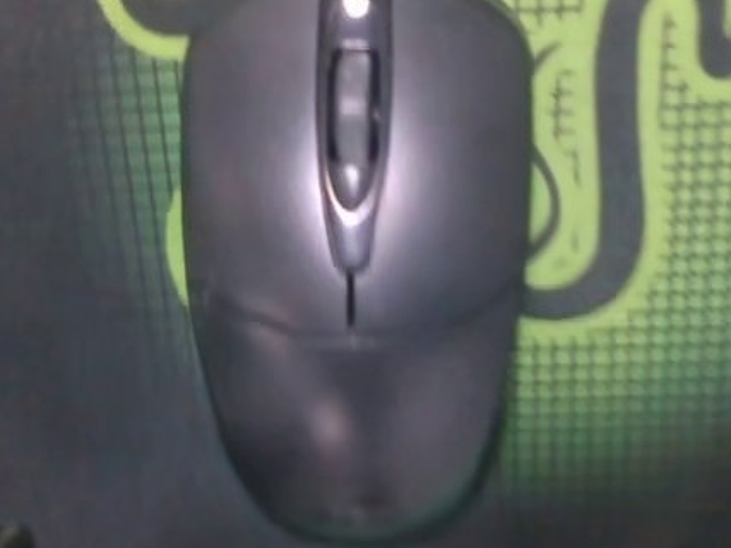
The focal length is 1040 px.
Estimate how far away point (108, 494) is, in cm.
21.7
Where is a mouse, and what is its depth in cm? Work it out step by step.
Pixel: (356, 166)
Opposite edges: (184, 235), (528, 235)
Span in pixels = 528 − 184 = 344 px
Physical span ≈ 5.6 cm
Depth = focal length × physical span ÷ span in pixels = 1040 × 5.6 ÷ 344 = 16.9 cm
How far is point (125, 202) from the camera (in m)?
0.196
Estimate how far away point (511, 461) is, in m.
0.213
